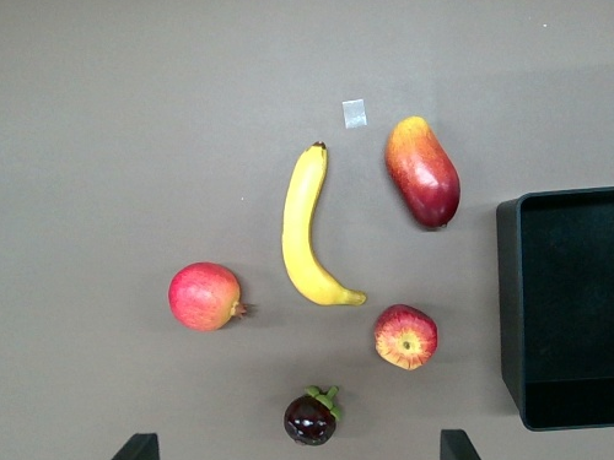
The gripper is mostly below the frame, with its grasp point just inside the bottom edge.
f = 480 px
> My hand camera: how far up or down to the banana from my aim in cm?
0.2 up
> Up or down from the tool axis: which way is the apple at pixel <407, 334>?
down
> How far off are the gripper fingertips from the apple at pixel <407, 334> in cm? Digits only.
35.8
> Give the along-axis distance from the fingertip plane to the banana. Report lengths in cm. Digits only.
37.3
